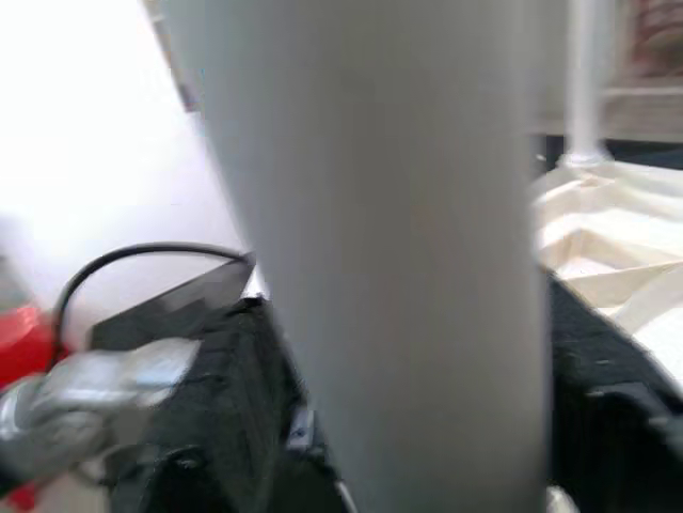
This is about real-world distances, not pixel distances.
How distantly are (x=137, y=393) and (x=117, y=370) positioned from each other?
0.077 feet

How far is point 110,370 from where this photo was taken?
28.1cm

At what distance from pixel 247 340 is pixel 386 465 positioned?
0.03 meters

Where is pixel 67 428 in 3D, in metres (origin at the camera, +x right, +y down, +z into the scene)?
(-0.172, 0.111, 0.271)

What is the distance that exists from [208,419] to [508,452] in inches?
1.65

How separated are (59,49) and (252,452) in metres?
1.01

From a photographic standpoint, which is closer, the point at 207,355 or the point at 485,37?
the point at 485,37

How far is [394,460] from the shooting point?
0.06 metres

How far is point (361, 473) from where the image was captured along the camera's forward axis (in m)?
0.06

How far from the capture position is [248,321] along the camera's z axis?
0.08 meters

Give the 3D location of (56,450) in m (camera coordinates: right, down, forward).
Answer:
(-0.179, 0.124, 0.270)

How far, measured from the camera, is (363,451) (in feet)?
0.20

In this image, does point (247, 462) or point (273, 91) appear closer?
point (273, 91)

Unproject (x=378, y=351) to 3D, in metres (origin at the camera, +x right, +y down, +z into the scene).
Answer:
(0.005, 0.012, 0.054)

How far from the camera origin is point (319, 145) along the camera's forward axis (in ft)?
0.15

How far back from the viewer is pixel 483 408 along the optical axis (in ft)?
0.18

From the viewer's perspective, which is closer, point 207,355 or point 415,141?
point 415,141

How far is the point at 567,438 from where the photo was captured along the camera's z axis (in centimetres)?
6.1

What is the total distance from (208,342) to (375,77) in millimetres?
54

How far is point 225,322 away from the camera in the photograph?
0.08 metres

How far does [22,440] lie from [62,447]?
0.078 feet
